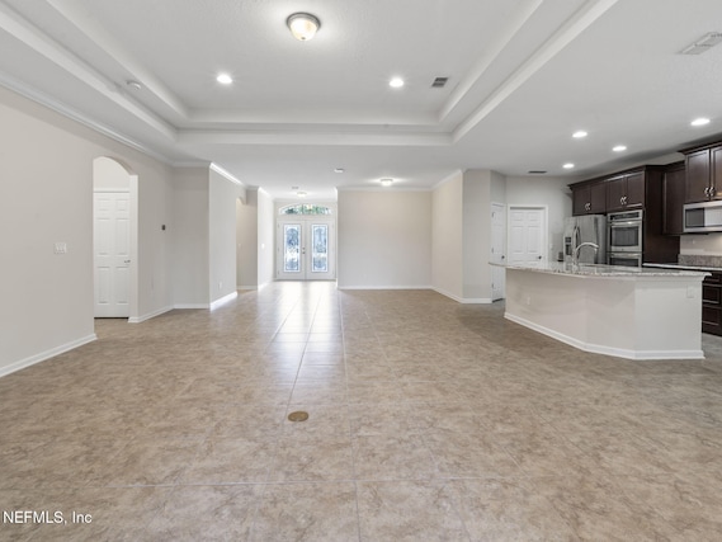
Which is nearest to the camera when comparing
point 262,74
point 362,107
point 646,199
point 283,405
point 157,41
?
point 283,405

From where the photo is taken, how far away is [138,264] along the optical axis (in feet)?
18.1

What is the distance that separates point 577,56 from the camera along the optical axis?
298cm

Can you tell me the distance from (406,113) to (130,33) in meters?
3.21

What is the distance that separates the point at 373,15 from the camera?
2.91 m

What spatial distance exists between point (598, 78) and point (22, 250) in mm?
5654

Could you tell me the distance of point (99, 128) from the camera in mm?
4478

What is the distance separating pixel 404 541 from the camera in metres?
1.42

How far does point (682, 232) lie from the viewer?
5621mm

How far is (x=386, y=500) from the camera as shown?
1658mm

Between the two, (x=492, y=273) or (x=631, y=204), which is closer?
(x=631, y=204)

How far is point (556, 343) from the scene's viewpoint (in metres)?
4.35

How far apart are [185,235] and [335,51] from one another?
4.58 meters

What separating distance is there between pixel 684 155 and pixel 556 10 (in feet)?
14.7

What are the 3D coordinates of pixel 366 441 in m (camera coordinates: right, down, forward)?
(0.03, 1.02, 2.17)

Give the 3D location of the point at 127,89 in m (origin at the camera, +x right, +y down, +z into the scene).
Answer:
(-2.55, -1.97, 3.93)

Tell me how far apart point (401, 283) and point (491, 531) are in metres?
8.20

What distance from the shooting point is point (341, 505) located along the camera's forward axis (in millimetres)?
1622

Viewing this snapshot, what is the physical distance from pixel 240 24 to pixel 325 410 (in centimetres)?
318

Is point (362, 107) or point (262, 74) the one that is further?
point (362, 107)

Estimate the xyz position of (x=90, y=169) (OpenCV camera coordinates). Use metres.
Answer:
(-3.28, -1.23, 4.38)

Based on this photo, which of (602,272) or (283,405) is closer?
(283,405)

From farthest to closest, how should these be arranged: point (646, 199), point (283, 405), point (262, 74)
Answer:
point (646, 199) → point (262, 74) → point (283, 405)
